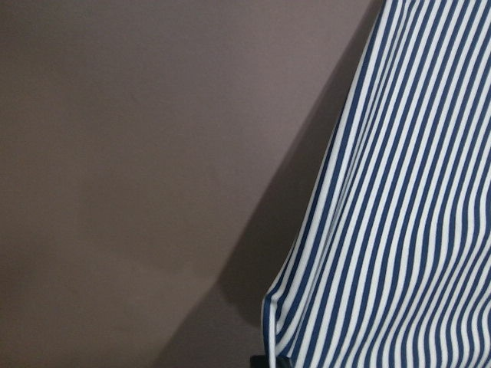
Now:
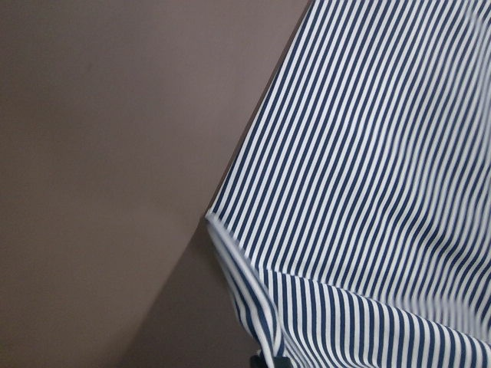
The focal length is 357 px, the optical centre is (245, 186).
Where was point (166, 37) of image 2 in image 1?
out of view
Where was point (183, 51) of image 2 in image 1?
out of view
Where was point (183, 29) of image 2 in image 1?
out of view
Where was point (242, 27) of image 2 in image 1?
out of view
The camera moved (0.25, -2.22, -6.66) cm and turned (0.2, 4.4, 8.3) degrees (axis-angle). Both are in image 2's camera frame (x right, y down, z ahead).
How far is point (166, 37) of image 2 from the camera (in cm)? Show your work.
In image 1: out of view, so can't triangulate
Estimated depth ≈ 26.6 cm
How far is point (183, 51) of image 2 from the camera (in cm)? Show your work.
In image 1: out of view, so can't triangulate
Estimated depth ≈ 26.7 cm
